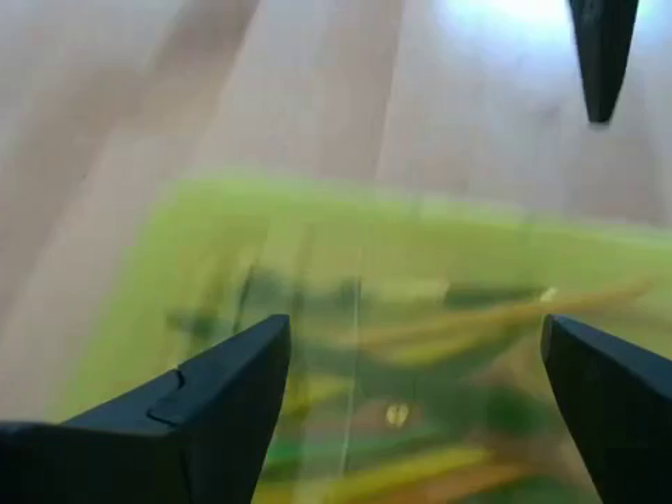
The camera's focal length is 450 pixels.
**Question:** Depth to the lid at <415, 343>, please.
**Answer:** approx. 18.2 centimetres

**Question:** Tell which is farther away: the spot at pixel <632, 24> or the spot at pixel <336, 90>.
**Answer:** the spot at pixel <336, 90>

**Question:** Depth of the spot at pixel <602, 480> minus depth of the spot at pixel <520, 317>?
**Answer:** approx. -10.8 centimetres

